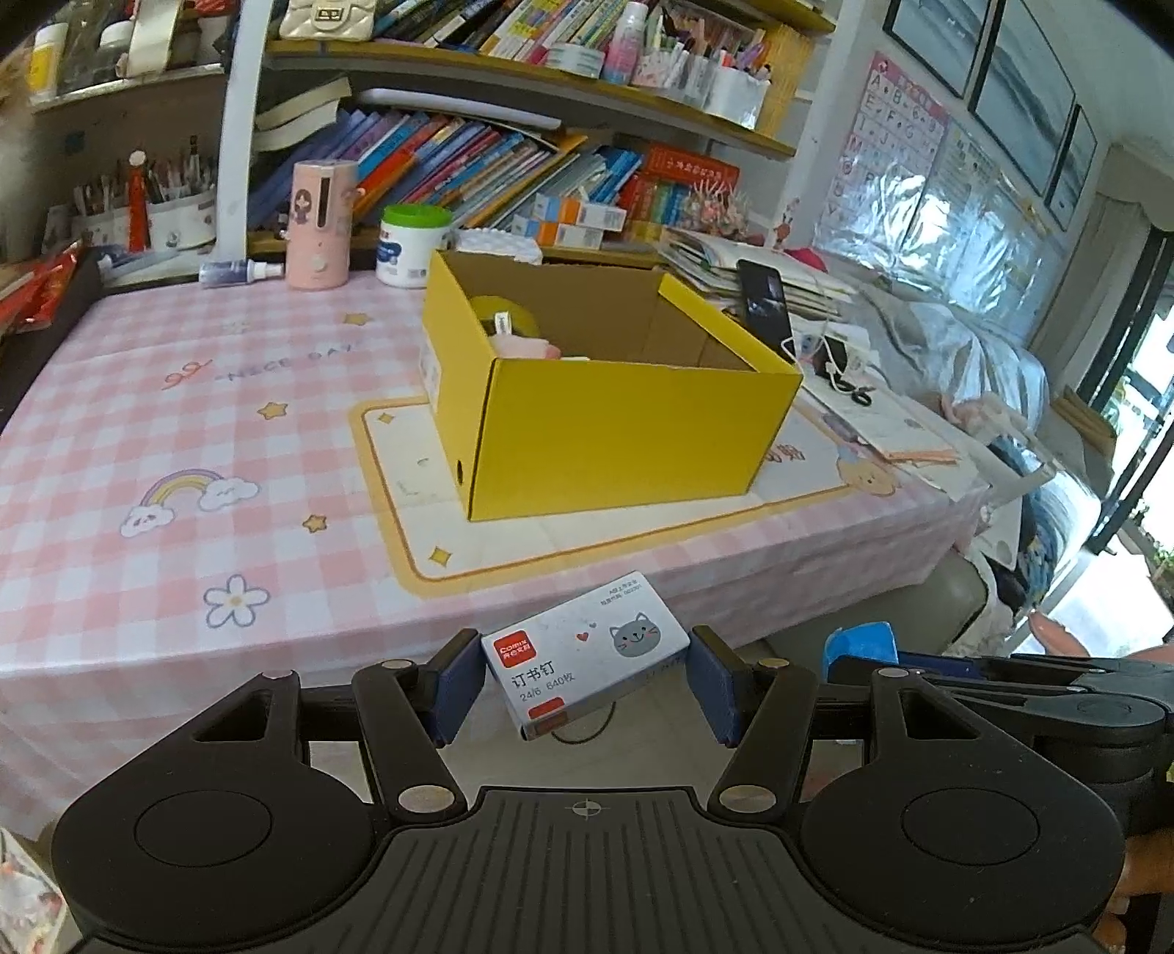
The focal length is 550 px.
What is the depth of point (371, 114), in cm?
57.6
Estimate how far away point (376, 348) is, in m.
0.486
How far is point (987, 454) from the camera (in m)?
1.171
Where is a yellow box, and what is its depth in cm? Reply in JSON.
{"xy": [679, 402], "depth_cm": 33.2}
